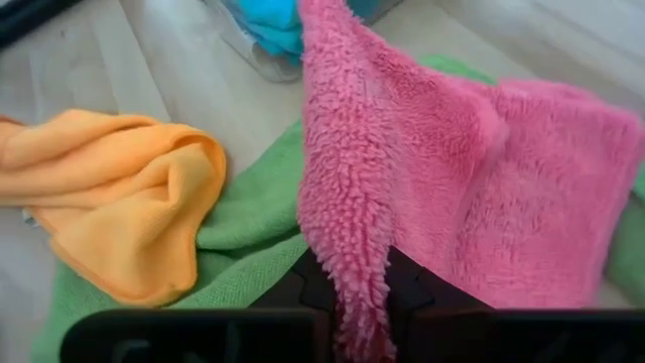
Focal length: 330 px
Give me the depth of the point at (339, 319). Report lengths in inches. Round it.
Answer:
Approximately 3 in.
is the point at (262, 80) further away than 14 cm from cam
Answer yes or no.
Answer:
Yes.
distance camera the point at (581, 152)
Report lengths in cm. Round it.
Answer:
Approximately 16 cm.
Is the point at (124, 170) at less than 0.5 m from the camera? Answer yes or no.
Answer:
Yes.
